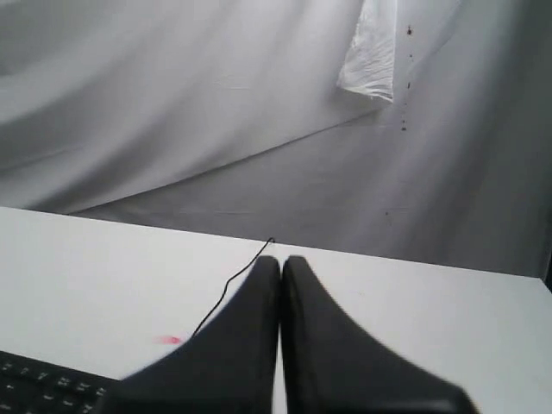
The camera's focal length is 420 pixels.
[request] For the log: distance between the spot at (116, 285) and the spot at (61, 174) (metres)? Round it.
[reply] ~0.90 meters
[request] Checking: how far is the spot at (59, 337) from my camera right now (metres)? Round it.
[reply] I'd say 0.47 meters.
[request] Check: the spot at (127, 364) nearer than 1 meter to camera? Write 1 for yes and 0 for no.
[reply] 1
